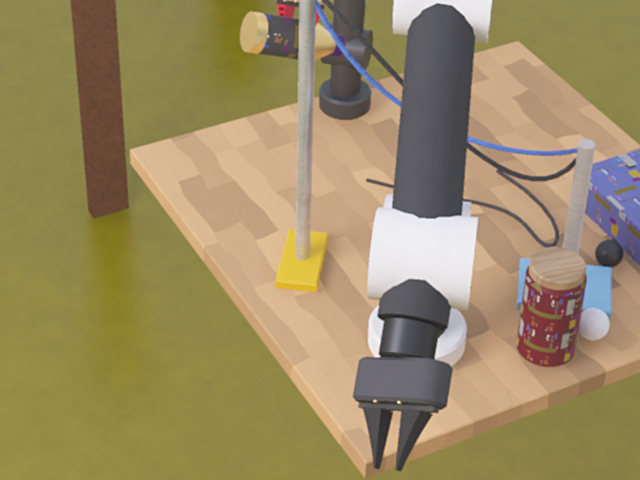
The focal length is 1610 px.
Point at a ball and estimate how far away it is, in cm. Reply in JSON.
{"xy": [593, 324], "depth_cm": 213.4}
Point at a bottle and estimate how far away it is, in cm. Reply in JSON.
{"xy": [282, 37], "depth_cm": 213.5}
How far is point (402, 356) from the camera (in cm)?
166.9
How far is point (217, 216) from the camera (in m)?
2.354
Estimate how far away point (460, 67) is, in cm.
176.0
